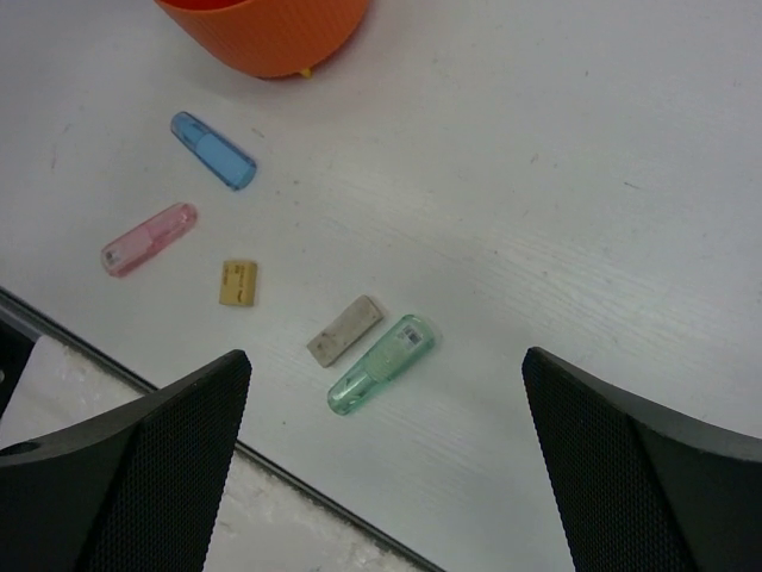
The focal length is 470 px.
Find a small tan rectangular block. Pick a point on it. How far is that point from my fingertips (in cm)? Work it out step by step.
Where the fingertips would meet: at (386, 349), depth ≈ 14.9 cm
Small tan rectangular block: at (239, 273), depth ≈ 33.8 cm
Forward = object depth − fingertip depth = 33.8 − 14.9 = 18.9 cm
Right of the fingertips ≈ -10.7 cm
Down from the fingertips ≈ -3.2 cm
Distance = √(forward² + right² + down²) = √(18.9² + (-10.7)² + (-3.2)²) = 22.0 cm
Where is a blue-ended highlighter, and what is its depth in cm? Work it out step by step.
Pixel: (218, 154)
Opposite edges: (201, 160), (222, 137)
Size in the image = √((222 − 201)² + (160 − 137)²) = 31 px
True size ≈ 2.3 cm
Depth = focal length × true size / size in the image = 470 × 2.3 / 31 = 34.9 cm
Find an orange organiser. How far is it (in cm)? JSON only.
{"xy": [266, 38], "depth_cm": 29.3}
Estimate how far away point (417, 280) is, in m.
0.319
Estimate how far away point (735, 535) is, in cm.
6.1
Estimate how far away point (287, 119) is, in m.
0.354
